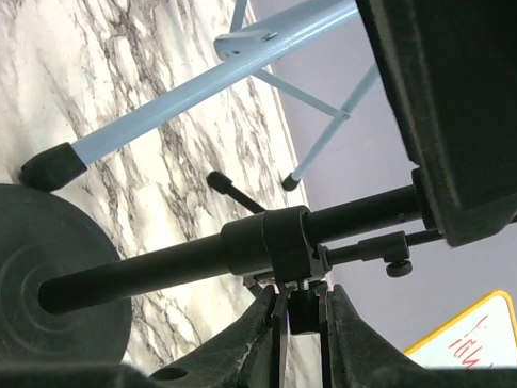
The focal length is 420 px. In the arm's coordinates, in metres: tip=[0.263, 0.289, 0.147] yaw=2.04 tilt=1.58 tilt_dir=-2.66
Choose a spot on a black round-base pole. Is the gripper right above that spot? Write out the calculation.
Black round-base pole: at (35, 239)
Going straight down, the gripper lands at: (305, 294)
Error right in the picture ~ -0.031 m
Error up in the picture ~ 0.044 m
Picture right, in the arm's axes = (cos(yaw), sin(yaw)) = (cos(2.04), sin(2.04)) = (-0.452, 0.892)
Picture up, in the arm's axes = (-sin(yaw), cos(yaw)) = (-0.892, -0.452)
Move = error right * picture right + error up * picture up = -0.031 * (-0.452, 0.892) + 0.044 * (-0.892, -0.452) = (-0.025, -0.048) m
New position = tip + move = (0.263, 0.289) + (-0.025, -0.048) = (0.238, 0.241) m
Distance to move = sqrt((-0.025)**2 + (-0.048)**2) = 0.054 m
Lined up (within 0.02 m)? 0.054 >= 0.02, so no
